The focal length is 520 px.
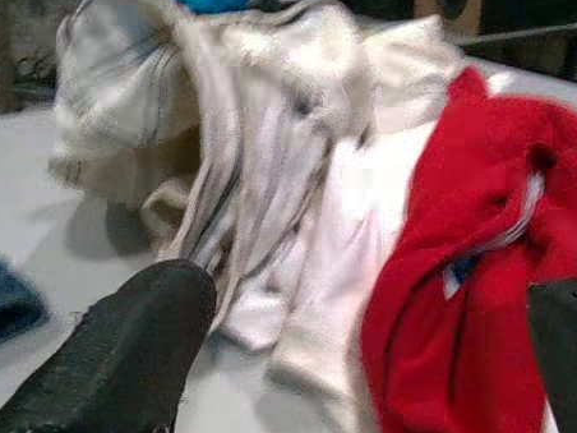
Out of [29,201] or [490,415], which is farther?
[29,201]

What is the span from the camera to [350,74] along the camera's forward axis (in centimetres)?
31.4

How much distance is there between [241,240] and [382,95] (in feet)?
0.574

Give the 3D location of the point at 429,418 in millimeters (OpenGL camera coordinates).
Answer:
(49, -70, -172)

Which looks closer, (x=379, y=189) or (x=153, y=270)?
(x=153, y=270)

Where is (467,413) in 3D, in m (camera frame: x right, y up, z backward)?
(0.063, -0.069, -0.173)

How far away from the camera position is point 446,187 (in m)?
0.243

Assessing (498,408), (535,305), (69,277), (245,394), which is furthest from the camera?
(69,277)

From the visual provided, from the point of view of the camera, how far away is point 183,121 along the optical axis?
0.276 meters

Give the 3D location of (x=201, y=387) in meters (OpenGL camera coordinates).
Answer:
(-0.040, -0.079, -0.238)

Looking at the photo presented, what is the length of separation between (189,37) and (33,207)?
270 millimetres

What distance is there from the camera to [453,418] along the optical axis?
174 mm

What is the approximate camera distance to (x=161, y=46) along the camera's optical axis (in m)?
0.252

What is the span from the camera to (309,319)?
22.3 cm

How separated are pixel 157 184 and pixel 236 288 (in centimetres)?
11.8

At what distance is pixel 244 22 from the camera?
1.094 feet

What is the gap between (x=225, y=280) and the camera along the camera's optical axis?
22.7cm

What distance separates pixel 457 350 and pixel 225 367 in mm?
112

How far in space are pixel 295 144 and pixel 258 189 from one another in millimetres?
42

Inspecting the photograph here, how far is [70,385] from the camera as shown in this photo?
0.063 meters

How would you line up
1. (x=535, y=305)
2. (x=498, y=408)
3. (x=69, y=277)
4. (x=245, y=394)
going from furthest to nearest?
(x=69, y=277) > (x=245, y=394) > (x=498, y=408) > (x=535, y=305)

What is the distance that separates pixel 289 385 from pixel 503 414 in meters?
0.100

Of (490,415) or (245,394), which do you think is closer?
(490,415)
